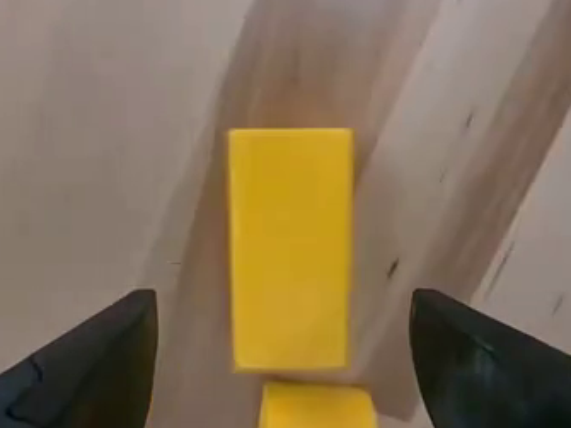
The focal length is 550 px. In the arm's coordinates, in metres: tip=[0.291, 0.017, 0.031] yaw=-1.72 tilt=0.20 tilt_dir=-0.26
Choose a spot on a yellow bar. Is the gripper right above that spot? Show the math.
Yellow bar: pixel (292, 246)
Where the gripper would land: (278, 284)
Offset right in the picture ≈ 0.004 m
Offset up in the picture ≈ 0.010 m
Picture right, in the arm's axes = (cos(yaw), sin(yaw)) = (cos(-1.72), sin(-1.72)) = (-0.149, -0.989)
Picture up, in the arm's axes = (-sin(yaw), cos(yaw)) = (0.989, -0.149)
Move = offset right × picture right + offset up × picture up = 0.004 × (-0.149, -0.989) + 0.010 × (0.989, -0.149) = (0.009, -0.005) m
Goal = tip + move = (0.291, 0.017) + (0.009, -0.005) = (0.300, 0.012) m
Distance to move = √(0.009² + (-0.005)²) = 0.010 m
Lined up (within 0.02 m)? 0.010 < 0.02, so yes
